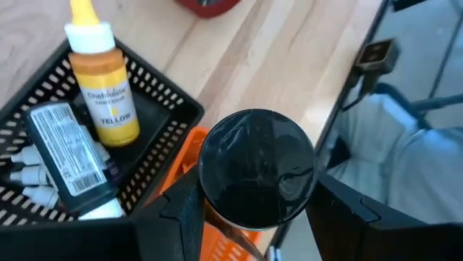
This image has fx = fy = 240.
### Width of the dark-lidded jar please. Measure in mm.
about 39 millimeters

